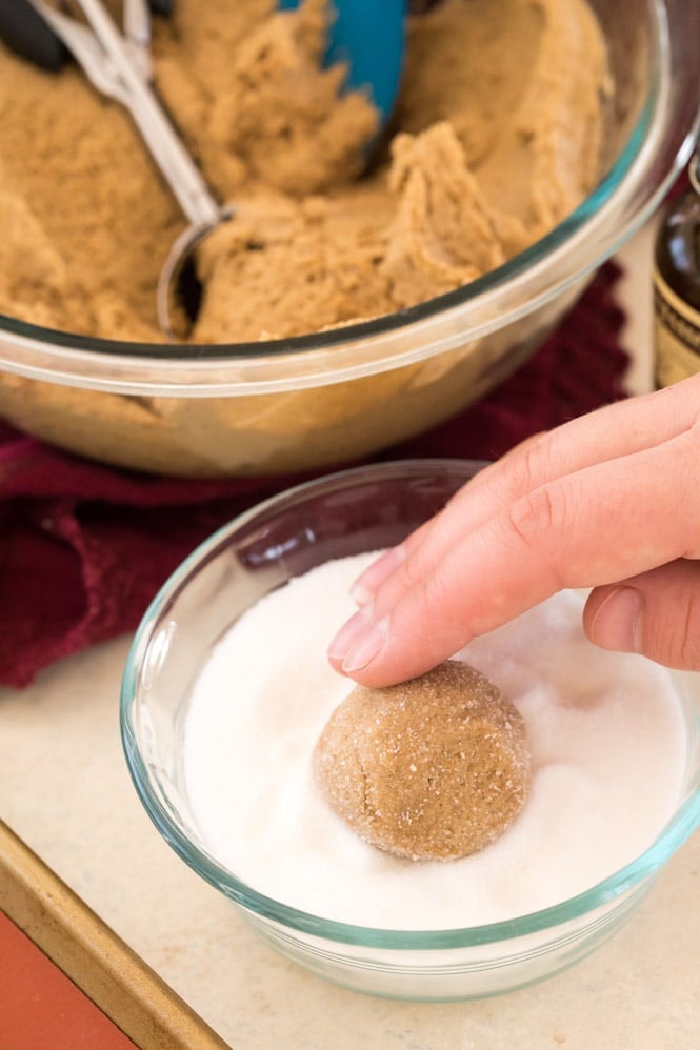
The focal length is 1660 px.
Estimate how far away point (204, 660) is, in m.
0.35
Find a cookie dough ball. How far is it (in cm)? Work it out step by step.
Location: (425, 763)
Edge pixels: (314, 769), (528, 756)
Span in pixels = sqrt((528 - 314)^2 + (769 - 756)^2) = 214 px
True span: about 3.9 cm
Depth = focal length * true span / span in pixels = 1660 * 3.9 / 214 = 30.3 cm
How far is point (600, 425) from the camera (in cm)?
30.4
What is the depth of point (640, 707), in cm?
32.1
